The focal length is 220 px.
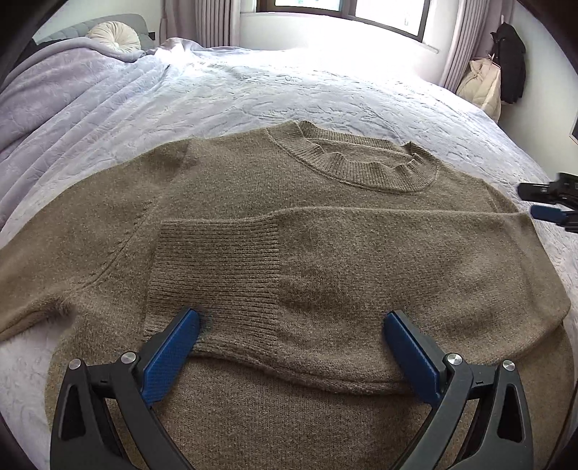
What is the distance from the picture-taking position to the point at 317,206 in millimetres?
139

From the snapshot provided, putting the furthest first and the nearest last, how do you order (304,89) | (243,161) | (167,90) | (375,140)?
(167,90)
(304,89)
(375,140)
(243,161)

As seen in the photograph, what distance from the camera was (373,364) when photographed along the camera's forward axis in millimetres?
85

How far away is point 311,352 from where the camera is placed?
8.9 cm

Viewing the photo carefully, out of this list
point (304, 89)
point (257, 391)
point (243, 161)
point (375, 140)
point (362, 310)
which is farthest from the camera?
point (304, 89)

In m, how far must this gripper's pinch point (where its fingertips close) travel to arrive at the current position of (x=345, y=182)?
0.095

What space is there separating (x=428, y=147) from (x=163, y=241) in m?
0.305

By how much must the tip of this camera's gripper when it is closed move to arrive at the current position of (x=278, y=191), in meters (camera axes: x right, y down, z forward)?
(-0.008, -0.071, 0.012)

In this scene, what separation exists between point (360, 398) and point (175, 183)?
0.573 ft

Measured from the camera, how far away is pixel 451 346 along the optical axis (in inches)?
3.48

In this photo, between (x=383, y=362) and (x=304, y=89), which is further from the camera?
(x=304, y=89)

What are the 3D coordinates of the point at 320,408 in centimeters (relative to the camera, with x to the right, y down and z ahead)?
(1.3, 6.8, 7.6)

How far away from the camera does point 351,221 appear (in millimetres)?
128

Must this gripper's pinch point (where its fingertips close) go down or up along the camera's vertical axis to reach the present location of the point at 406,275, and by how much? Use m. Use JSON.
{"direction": "up", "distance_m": 0.019}

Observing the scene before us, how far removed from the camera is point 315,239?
0.397ft

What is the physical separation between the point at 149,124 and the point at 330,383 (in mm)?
360

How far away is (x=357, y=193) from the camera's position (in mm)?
150

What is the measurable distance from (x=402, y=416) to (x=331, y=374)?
0.140 feet

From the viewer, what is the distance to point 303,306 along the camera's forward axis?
0.102 m

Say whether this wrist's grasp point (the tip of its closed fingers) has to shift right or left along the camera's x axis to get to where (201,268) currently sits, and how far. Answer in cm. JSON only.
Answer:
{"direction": "left", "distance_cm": 4.6}

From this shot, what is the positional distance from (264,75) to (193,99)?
19.9cm

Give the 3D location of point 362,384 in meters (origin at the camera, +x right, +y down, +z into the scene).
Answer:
(0.030, 0.058, 0.079)

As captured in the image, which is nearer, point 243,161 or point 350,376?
point 350,376

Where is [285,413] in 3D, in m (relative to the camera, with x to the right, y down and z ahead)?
(-0.002, 0.069, 0.074)

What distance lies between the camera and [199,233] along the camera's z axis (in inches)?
4.70

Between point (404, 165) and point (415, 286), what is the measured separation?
0.409ft

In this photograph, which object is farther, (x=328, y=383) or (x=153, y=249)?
(x=153, y=249)
